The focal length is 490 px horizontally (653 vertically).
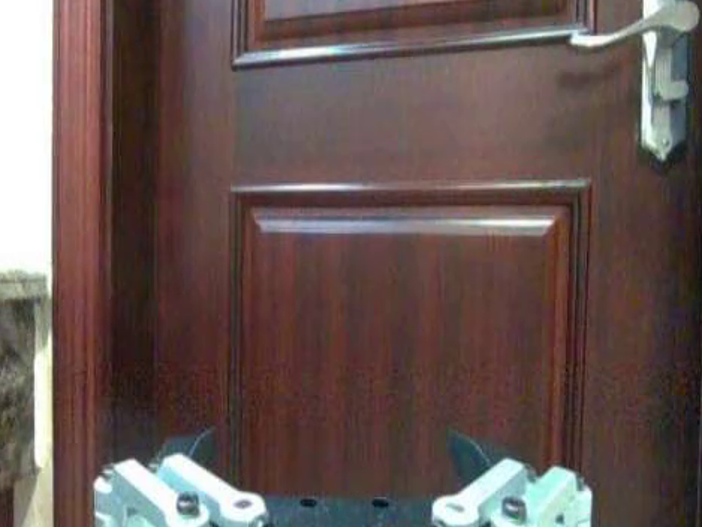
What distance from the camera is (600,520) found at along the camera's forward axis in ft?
1.865

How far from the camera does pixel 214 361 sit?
2.116 ft

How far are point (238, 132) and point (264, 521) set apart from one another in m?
0.570

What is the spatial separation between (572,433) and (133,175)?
1.922 feet

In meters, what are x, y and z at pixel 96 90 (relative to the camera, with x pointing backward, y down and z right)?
(-0.561, -0.156, -0.306)

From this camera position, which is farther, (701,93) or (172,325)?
(172,325)

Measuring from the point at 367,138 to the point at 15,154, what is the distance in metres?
0.445

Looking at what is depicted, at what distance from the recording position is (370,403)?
615 millimetres

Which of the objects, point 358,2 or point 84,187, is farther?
point 358,2

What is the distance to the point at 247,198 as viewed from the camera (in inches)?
25.27

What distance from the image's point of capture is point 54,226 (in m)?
0.564

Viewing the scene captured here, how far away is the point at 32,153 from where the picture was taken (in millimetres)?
576

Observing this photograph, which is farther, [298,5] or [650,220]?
[298,5]

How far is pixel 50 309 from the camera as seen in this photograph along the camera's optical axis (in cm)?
56.8

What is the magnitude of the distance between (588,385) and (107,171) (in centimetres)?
59.6

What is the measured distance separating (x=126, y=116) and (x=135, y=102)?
26 mm

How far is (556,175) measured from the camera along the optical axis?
0.580m

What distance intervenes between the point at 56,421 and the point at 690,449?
0.727 m

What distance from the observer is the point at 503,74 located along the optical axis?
0.591 meters

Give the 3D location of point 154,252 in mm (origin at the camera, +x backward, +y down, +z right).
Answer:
(-653, -12, -272)

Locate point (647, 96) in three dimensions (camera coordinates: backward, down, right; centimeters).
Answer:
(-55.7, -13.5, 31.9)
